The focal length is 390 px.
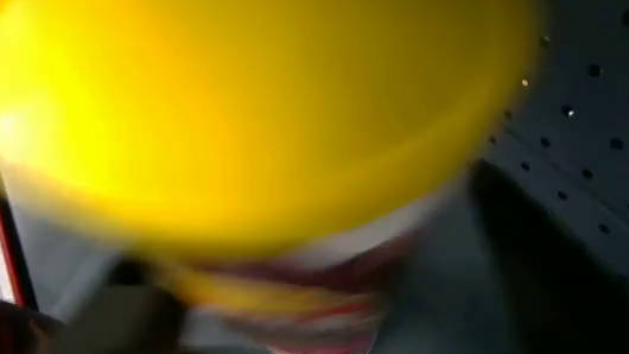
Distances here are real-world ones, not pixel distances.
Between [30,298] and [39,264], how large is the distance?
0.075 ft

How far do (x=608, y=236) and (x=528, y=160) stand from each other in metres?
0.054

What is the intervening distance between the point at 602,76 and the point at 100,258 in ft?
0.979

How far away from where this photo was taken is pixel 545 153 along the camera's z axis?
20.9 cm

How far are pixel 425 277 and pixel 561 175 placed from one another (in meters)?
0.092

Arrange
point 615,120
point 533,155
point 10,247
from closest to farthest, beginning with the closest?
point 615,120 → point 533,155 → point 10,247

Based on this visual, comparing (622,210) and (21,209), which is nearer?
(622,210)

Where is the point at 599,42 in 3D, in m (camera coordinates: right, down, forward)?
(0.117, -0.055, 0.163)

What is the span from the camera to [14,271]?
25.9 cm

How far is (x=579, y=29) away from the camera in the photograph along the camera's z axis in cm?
16.7

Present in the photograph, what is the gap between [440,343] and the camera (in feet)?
0.696

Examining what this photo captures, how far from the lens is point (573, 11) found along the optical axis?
0.540 ft

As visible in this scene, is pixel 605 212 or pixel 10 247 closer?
pixel 605 212

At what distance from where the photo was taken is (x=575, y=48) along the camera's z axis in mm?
172

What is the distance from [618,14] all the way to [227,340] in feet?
0.793

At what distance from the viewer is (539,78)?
7.61 inches

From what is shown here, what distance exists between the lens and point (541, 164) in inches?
8.40

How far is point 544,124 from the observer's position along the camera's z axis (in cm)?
20.1

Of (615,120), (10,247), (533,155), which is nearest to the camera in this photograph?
(615,120)

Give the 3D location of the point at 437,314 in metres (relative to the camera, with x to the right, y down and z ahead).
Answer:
(0.069, 0.078, 0.220)

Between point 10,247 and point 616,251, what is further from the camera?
point 10,247

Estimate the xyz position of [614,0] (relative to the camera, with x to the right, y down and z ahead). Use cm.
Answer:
(11.4, -6.7, 15.2)
